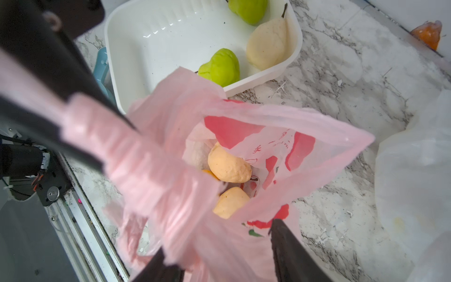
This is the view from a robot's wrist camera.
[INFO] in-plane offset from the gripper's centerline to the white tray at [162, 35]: 16.0 centimetres left; 12.8 centimetres up
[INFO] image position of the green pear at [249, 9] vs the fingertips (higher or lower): higher
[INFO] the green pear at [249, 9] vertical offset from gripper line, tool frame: 16.6 centimetres up
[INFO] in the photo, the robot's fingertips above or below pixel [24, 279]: above
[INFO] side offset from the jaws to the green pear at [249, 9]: 4.3 centimetres right
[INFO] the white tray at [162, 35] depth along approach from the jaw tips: 38.2 centimetres
